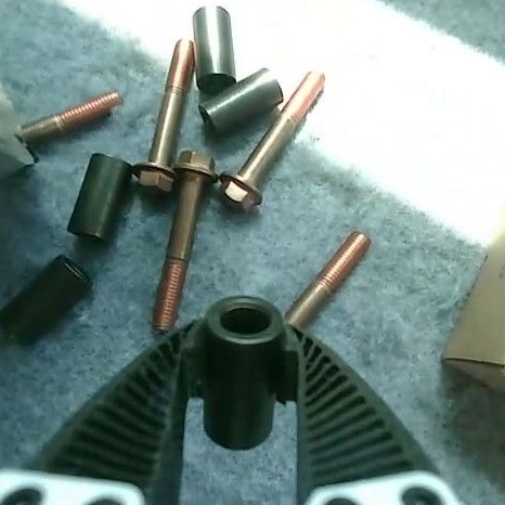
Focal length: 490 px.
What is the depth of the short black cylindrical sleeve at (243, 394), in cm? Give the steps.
Actual size ~ 3.8 cm
Edges: (243, 297), (243, 449)
Size in the image = 449 - 297 = 152 px
Depth = focal length * actual size / size in the image = 490 * 3.8 / 152 = 12.2 cm
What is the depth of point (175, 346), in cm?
11.5
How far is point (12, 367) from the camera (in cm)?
19.4
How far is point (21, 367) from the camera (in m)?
0.194
